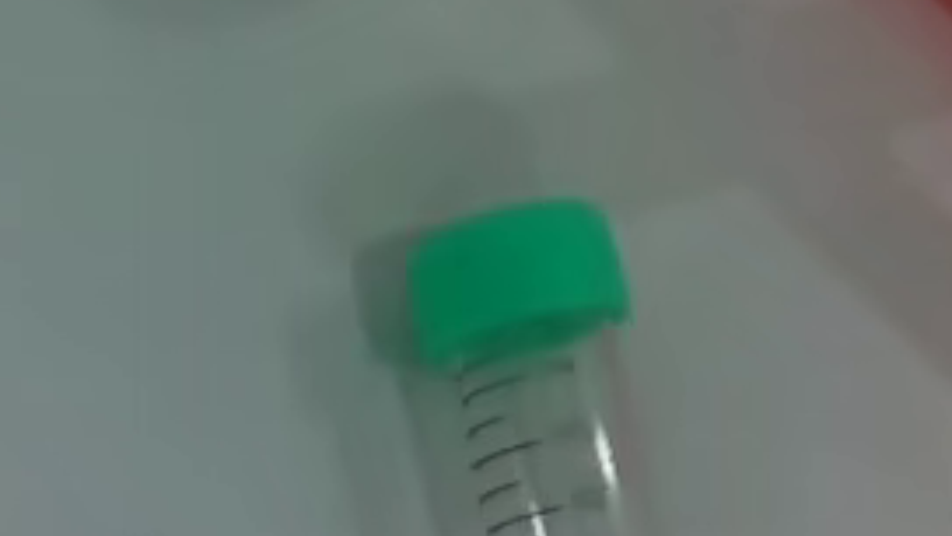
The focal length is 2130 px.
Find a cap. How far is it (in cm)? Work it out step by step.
Location: (512, 282)
Endpoints: (412, 304), (617, 259)
Span in the image = sqrt((617 - 412)**2 + (304 - 259)**2) = 210 px
Physical span ~ 1.9 cm
Distance = focal length * physical span / span in the image = 2130 * 1.9 / 210 = 19.3 cm
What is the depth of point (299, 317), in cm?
20.5
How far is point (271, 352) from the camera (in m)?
0.203
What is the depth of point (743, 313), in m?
0.219
